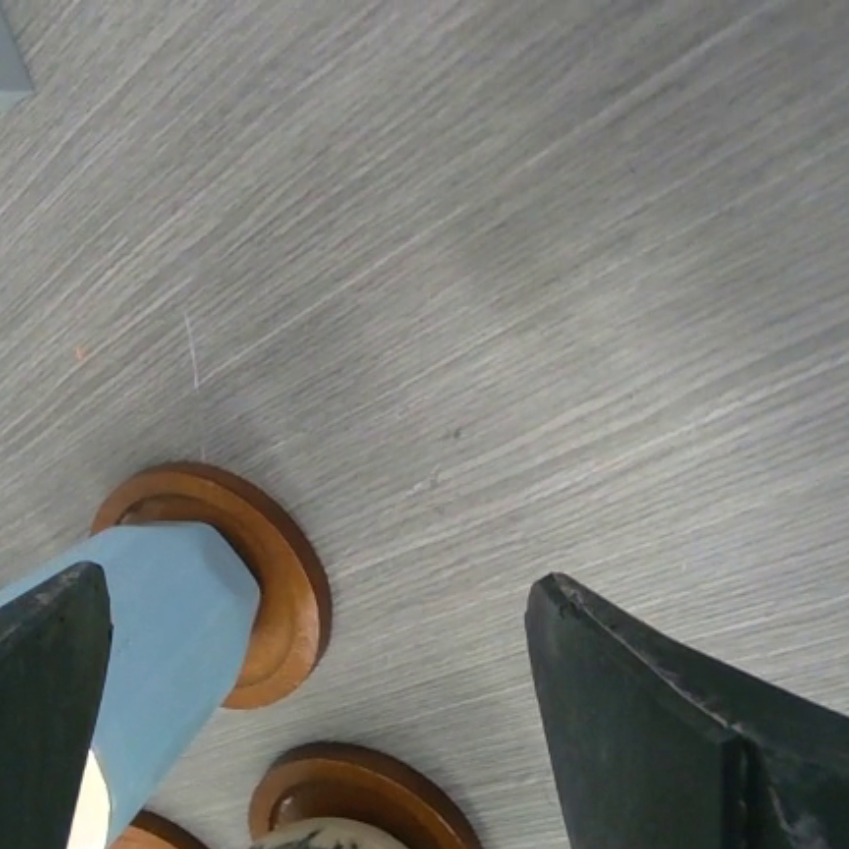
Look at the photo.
The gap between the jaw tips and the brown coaster at 329,781 is about 0.233 metres.
